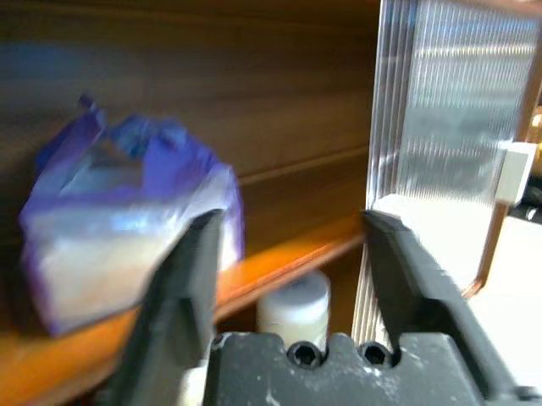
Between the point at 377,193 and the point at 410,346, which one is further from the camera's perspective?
the point at 377,193

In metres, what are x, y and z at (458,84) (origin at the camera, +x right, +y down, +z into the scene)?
(0.139, -0.090, 0.247)

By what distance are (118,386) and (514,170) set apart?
0.42m

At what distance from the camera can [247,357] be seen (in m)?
0.06

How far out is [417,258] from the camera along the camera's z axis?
0.08 m

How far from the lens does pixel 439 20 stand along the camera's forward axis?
0.21 metres

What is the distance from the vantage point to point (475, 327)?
0.07 meters

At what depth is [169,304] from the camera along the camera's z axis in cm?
7.4

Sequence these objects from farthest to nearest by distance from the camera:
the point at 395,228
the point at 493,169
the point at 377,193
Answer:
the point at 493,169 → the point at 377,193 → the point at 395,228

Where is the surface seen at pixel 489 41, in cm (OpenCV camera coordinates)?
(16.8, -12.6, 25.6)

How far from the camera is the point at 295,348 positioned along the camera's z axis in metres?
0.07

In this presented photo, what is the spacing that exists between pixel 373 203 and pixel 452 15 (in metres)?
0.13

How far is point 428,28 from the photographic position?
20.5 centimetres

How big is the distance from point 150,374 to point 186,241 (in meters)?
0.04

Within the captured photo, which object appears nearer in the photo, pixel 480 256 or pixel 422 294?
pixel 422 294

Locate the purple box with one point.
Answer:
[127, 220]

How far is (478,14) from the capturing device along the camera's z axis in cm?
23.6

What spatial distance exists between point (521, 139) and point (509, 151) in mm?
26
